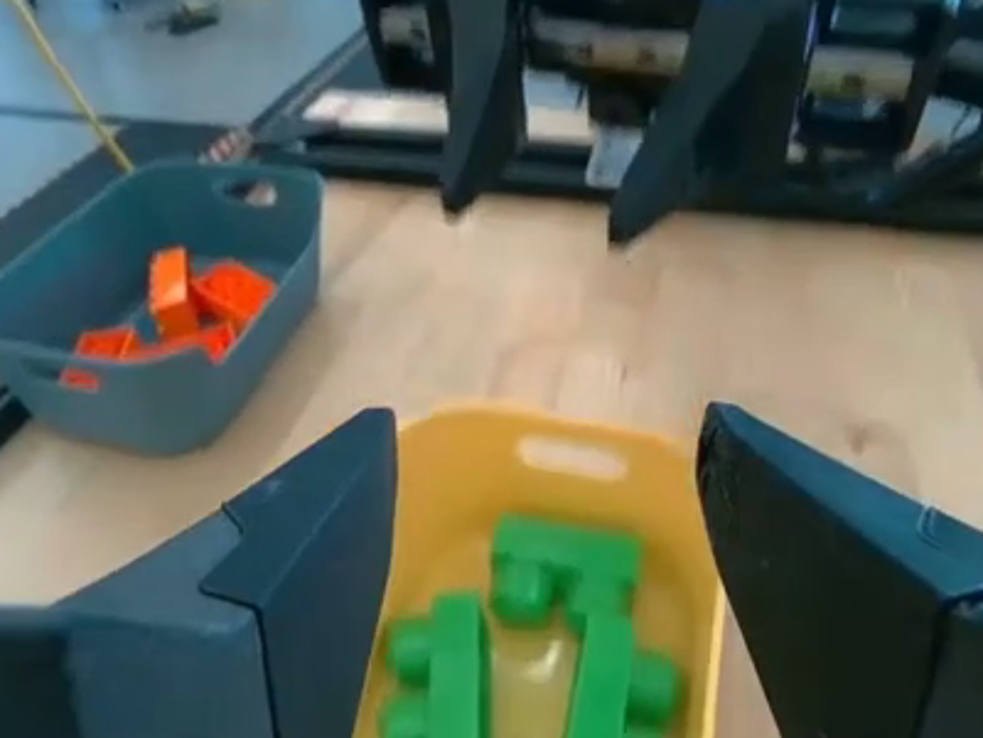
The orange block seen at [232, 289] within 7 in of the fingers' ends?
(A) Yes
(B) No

B

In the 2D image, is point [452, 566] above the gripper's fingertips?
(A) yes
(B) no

B

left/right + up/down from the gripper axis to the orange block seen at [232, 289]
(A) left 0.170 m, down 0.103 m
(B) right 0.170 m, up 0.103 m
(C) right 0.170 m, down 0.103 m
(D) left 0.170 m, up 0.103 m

A

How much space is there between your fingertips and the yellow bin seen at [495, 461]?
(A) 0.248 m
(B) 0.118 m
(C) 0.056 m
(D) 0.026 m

A

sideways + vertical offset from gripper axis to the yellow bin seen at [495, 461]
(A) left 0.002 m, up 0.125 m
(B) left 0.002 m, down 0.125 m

B

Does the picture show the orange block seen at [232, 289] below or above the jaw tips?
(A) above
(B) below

A

